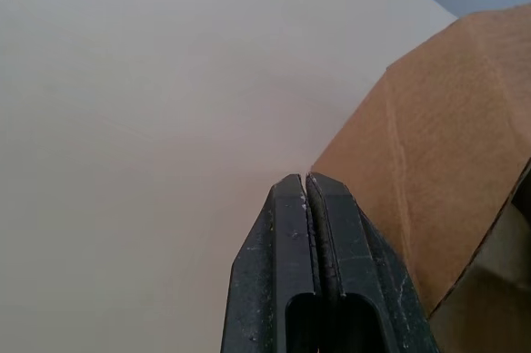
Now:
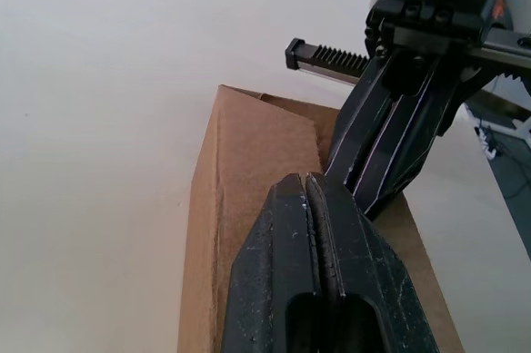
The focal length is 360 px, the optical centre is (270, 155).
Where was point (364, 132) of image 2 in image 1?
moved
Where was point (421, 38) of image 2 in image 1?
out of view
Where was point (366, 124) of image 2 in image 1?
moved
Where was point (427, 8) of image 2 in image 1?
out of view
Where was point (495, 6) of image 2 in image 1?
out of view
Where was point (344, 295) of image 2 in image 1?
on the gripper
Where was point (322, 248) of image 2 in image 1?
on the gripper
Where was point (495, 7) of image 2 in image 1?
out of view
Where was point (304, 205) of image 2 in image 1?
on the gripper
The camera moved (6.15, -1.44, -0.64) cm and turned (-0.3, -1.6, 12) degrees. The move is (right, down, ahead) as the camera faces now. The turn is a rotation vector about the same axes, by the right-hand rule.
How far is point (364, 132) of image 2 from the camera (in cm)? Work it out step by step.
In image 1: it moved, so can't triangulate
Estimated depth ~ 11.1 cm
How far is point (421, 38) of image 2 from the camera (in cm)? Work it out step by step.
In image 1: out of view, so can't triangulate
Estimated depth ~ 12.1 cm
